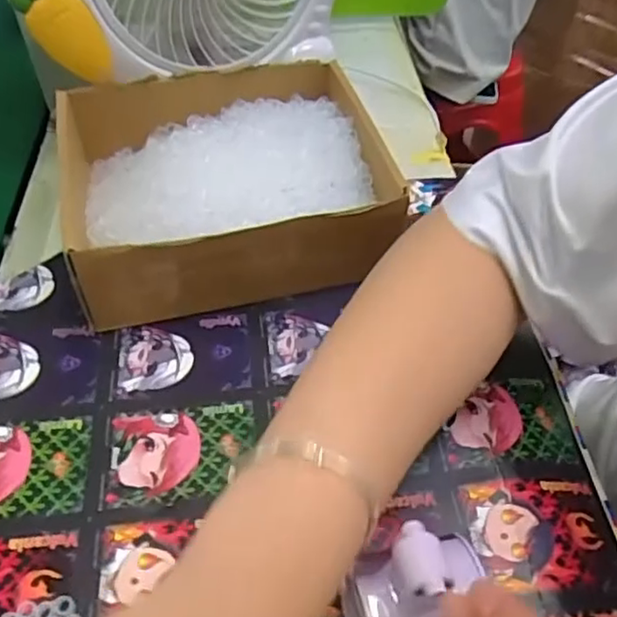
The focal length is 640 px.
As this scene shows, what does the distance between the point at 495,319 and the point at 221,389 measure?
0.541 ft

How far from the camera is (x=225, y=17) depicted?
500 mm

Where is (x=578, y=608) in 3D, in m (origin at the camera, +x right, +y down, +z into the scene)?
(0.127, 0.142, 0.306)

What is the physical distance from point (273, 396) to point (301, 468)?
135mm

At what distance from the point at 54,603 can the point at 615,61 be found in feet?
4.757

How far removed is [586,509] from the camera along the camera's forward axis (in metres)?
0.345

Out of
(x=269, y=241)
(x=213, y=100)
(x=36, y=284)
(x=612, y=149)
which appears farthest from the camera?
(x=213, y=100)

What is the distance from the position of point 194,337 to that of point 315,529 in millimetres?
195

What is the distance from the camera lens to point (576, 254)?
291mm

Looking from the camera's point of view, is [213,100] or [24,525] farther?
[213,100]

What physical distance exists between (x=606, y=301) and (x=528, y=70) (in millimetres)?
1121

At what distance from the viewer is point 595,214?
28.1 centimetres

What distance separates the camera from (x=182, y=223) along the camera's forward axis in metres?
0.404

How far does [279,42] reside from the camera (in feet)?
1.768

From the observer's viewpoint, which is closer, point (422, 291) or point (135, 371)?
point (422, 291)

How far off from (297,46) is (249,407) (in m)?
0.332

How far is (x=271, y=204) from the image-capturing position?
0.415 metres

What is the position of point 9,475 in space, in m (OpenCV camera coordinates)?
(-0.160, 0.089, 0.344)

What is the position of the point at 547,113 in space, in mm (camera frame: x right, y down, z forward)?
(496, -405, 1337)

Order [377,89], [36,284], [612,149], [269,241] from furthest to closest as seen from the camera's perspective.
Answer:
1. [377,89]
2. [36,284]
3. [269,241]
4. [612,149]

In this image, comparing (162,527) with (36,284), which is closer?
(162,527)

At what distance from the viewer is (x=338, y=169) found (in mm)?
430

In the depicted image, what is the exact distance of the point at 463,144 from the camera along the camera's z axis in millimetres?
1434
